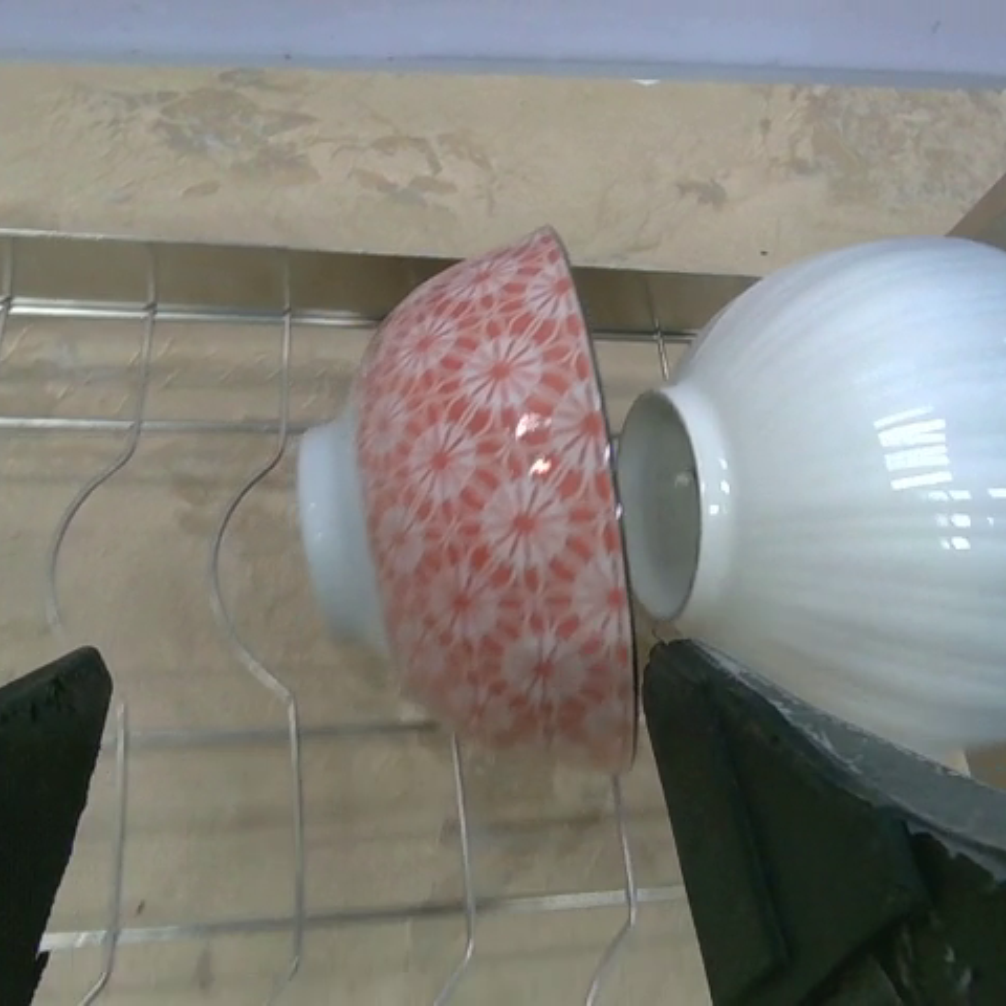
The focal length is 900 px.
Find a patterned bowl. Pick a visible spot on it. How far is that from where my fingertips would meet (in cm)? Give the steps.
Where the fingertips would meet: at (391, 664), depth ~ 14.8 cm
Patterned bowl: at (453, 476), depth ~ 14.9 cm
Forward = object depth - fingertip depth = 14.9 - 14.8 = 0.1 cm
Right of the fingertips ~ 1.0 cm
Down from the fingertips ~ -3.1 cm
Distance = sqrt(forward**2 + right**2 + down**2) = sqrt(0.1**2 + 1.0**2 + (-3.1)**2) = 3.3 cm
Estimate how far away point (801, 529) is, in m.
0.168
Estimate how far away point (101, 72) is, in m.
0.355
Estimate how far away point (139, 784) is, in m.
0.242
